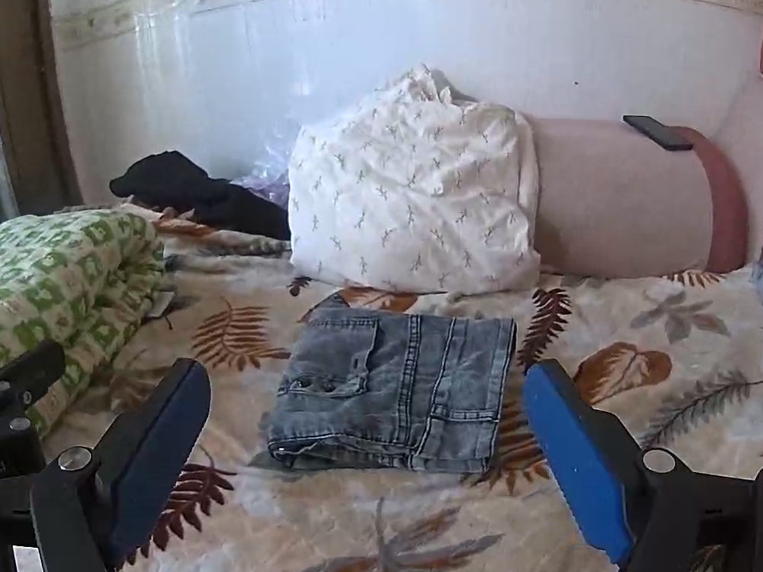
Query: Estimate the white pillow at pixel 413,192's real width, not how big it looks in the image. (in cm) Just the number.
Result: 41.2
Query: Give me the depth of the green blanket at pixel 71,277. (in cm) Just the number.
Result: 47.3
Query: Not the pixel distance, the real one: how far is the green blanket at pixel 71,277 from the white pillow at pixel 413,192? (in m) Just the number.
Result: 0.486
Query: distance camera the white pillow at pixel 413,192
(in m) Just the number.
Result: 0.689
